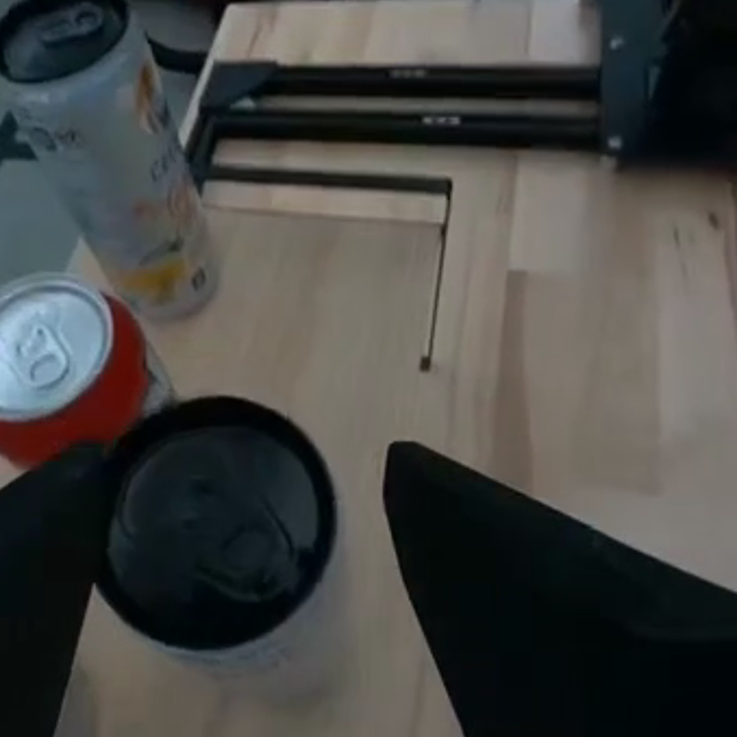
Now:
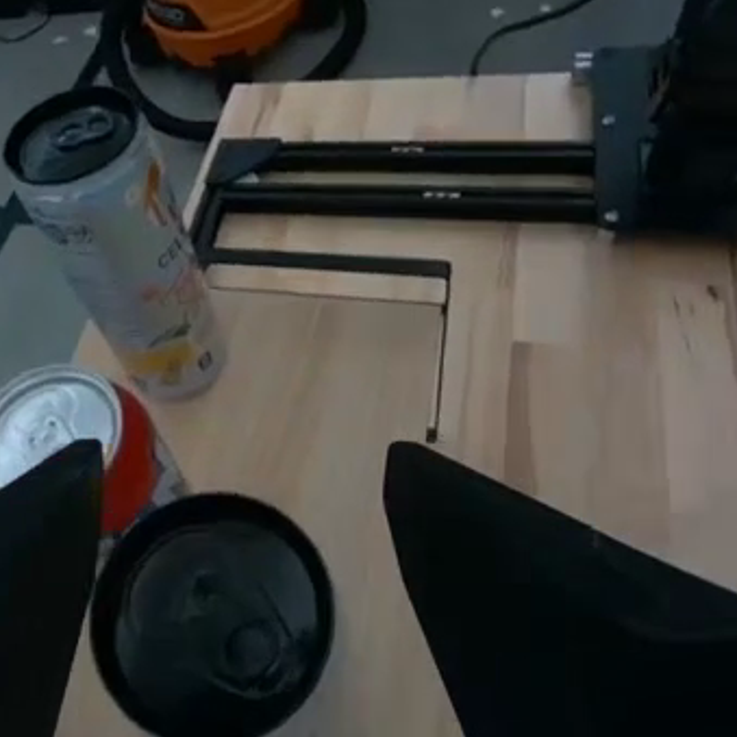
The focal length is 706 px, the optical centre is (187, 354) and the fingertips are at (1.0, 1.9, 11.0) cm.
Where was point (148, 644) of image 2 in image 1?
[143, 548]
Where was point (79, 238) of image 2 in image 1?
[67, 142]
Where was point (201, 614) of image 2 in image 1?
[197, 516]
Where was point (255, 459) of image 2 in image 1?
[248, 379]
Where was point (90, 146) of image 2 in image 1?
[79, 42]
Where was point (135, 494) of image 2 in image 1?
[127, 406]
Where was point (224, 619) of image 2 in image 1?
[221, 521]
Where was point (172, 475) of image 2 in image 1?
[164, 386]
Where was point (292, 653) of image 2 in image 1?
[291, 557]
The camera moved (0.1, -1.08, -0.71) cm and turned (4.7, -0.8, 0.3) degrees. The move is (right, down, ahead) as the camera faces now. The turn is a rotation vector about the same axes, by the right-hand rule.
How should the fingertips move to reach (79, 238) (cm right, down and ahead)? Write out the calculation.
In image 1: (67, 142)
Lens distortion: small
Without the rotation = (67, 142) rotated by (-4.7, 0.8, -0.3) degrees = (79, 205)
Disparity in y = 205 - 238 = -33 px
Pixels from centre = 205 - 354 = -149 px
Depth = (focal length * move down - pixels from centre * move ahead) / disparity = (706 * (-1.08) - (-149) * (-0.71)) / (-33) = (-762.48 - 105.79) / (-33) = -868.27 / (-33) = 26.3 cm
Right of the camera = (x - centre x) * depth / focal length = (79 - 187) * 26.3 / 706 = -4.0 cm
Down from the camera = (y - centre y) * depth / focal length = (238 - 354) * 26.3 / 706 = -4.3 cm
From the fingertips = (right, down, depth) - fingertips = (-4.0, -4.3, 26.3) - (1.0, 1.9, 11.0) = (-5.0, -6.2, 15.3) cm
Is that point where the fingertips would close? no
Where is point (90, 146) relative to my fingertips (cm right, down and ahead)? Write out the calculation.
In image 1: (79, 42)
Lens distortion: small
Without the rotation = (79, 42) rotated by (-4.7, 0.8, -0.3) degrees = (91, 110)
Disparity in y = 110 - 146 = -36 px
Pixels from centre = 110 - 354 = -244 px
Depth = (focal length * move down - pixels from centre * move ahead) / disparity = (706 * (-1.08) - (-244) * (-0.71)) / (-36) = (-762.48 - 173.24) / (-36) = -935.72 / (-36) = 26.0 cm
Right of the camera = (x - centre x) * depth / focal length = (90 - 187) * 26.0 / 706 = -3.6 cm
Down from the camera = (y - centre y) * depth / focal length = (146 - 354) * 26.0 / 706 = -7.7 cm
From the fingertips = (right, down, depth) - fingertips = (-3.6, -7.7, 26.0) - (1.0, 1.9, 11.0) = (-4.6, -9.6, 15.0) cm
Is that point where the fingertips would close? no
